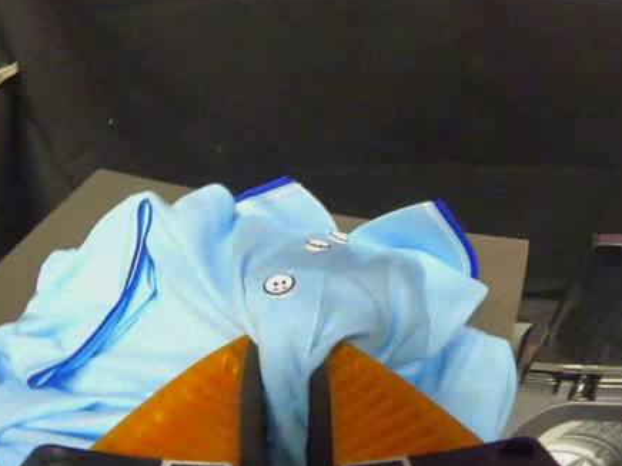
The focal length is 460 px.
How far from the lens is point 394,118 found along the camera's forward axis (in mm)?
759

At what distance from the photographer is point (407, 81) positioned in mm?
691

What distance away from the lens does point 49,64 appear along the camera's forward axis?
0.832m

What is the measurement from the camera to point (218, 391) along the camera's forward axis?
0.122 meters

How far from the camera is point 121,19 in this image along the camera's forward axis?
0.732 meters

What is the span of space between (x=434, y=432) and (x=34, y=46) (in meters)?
1.054

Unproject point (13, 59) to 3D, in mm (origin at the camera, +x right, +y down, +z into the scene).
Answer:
(-664, -403, 789)

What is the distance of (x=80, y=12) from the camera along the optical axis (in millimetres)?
733

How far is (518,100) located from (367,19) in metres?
0.285

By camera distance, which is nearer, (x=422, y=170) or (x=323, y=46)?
(x=323, y=46)

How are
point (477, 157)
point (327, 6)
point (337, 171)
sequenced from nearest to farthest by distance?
point (327, 6) → point (477, 157) → point (337, 171)

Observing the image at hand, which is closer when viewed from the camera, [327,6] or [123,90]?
[327,6]

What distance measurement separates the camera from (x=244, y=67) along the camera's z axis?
29.93 inches

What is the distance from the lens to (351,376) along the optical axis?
131 mm

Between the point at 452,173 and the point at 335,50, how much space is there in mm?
335

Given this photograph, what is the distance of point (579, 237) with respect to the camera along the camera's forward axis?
85.1cm

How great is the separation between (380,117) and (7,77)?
802 millimetres

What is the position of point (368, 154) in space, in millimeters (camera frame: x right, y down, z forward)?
(109, -165, 843)

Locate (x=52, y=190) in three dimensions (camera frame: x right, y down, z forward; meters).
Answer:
(-0.647, -0.093, 1.021)

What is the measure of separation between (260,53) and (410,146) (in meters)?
0.326

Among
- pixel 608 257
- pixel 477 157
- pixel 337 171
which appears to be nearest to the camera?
pixel 608 257

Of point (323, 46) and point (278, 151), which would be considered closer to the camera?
point (323, 46)

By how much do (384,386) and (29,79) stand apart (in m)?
1.044
